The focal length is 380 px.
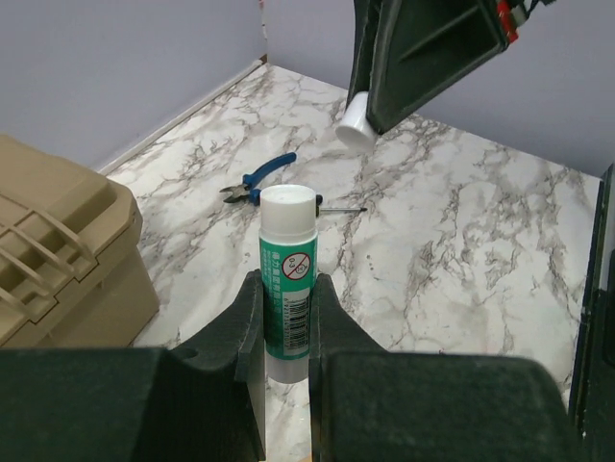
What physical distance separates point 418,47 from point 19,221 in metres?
0.28

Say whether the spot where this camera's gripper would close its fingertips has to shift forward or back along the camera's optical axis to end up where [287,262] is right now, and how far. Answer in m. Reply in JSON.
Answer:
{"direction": "back", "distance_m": 0.031}

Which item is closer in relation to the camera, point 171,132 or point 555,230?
point 555,230

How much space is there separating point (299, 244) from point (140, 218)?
0.27 metres

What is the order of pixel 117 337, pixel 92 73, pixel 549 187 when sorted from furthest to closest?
pixel 549 187
pixel 92 73
pixel 117 337

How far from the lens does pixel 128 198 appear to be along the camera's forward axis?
0.32 m

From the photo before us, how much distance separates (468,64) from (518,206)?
489 millimetres

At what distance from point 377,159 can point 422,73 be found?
484 mm

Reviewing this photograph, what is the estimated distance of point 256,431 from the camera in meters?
0.08

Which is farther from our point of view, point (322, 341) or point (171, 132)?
point (171, 132)

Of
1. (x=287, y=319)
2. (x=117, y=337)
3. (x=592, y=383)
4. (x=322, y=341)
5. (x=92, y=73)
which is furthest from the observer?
(x=92, y=73)

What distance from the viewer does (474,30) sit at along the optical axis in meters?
0.18

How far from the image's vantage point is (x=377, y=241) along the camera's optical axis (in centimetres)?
54.6

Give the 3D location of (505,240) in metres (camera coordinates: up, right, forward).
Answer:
(-0.007, 0.291, 0.558)

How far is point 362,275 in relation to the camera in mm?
507

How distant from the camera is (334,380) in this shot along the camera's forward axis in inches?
1.64

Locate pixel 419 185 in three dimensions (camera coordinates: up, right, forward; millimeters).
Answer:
(83, 180, 623)

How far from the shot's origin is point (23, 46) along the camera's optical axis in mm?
467

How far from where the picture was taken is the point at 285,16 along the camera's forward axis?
80.4 cm

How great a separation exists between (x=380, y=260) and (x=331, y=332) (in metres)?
0.45

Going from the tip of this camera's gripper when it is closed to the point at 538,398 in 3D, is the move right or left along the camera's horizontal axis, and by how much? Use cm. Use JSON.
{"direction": "right", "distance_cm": 2.6}

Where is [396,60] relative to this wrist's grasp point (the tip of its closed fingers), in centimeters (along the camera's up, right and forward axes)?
(10.2, 4.7, 2.9)

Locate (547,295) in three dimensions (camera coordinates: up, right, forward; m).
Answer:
(-0.079, 0.317, 0.500)

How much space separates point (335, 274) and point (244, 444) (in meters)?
0.44

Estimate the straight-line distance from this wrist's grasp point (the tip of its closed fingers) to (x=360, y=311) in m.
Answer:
0.34

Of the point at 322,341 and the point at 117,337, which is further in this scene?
the point at 117,337

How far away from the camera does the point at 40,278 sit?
25.4 centimetres
